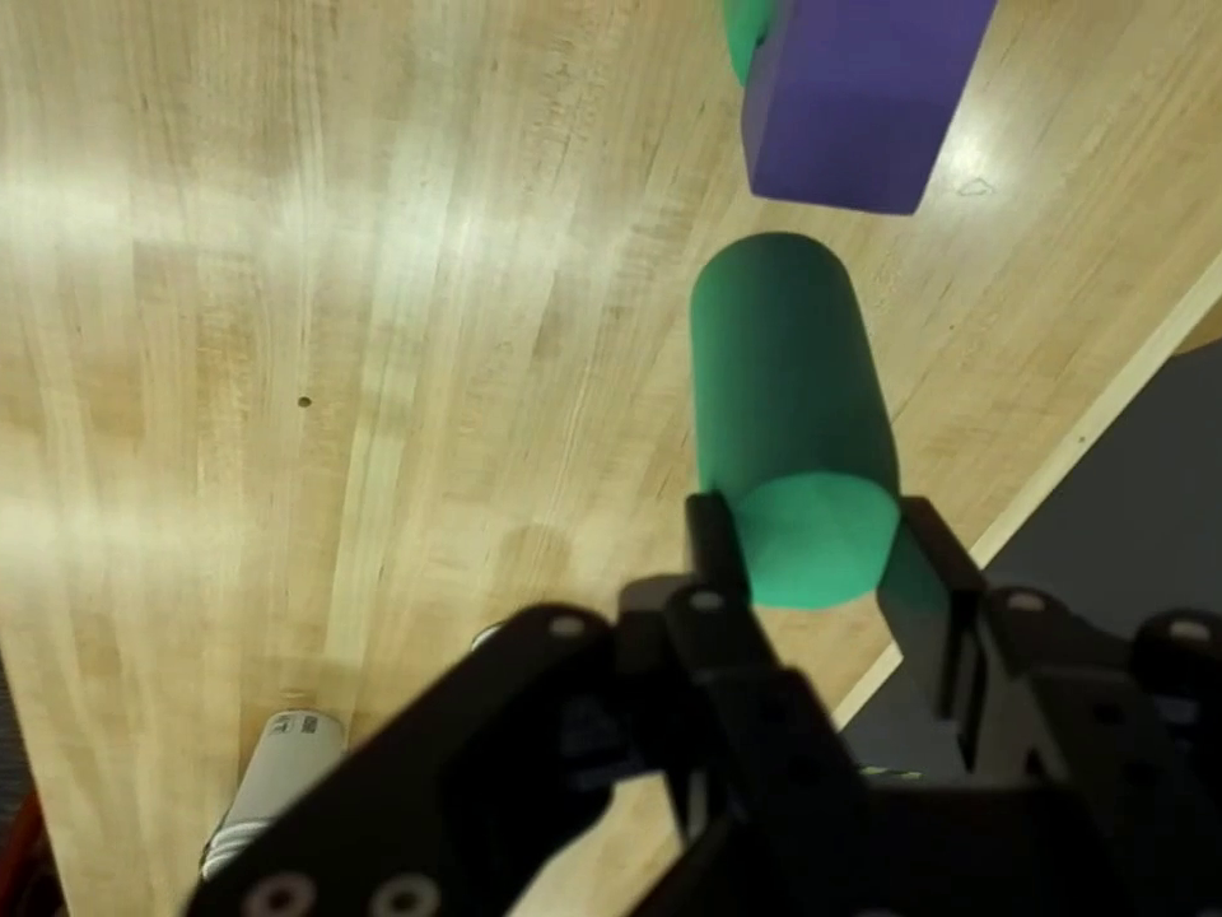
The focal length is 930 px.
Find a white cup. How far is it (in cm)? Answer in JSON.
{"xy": [303, 736], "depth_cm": 67.5}
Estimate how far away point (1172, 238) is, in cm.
43.0
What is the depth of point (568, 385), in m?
0.483
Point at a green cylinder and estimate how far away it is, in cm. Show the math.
Location: (794, 437)
Opposite edges: (696, 440), (884, 403)
Apparent span = √((884 - 696)² + (440 - 403)²) = 192 px
Actual span ≈ 3.5 cm
Distance from the camera = focal length · actual span / apparent span = 930 · 3.5 / 192 = 17.0 cm
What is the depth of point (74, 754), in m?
0.725
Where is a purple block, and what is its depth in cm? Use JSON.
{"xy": [863, 61], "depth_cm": 18.1}
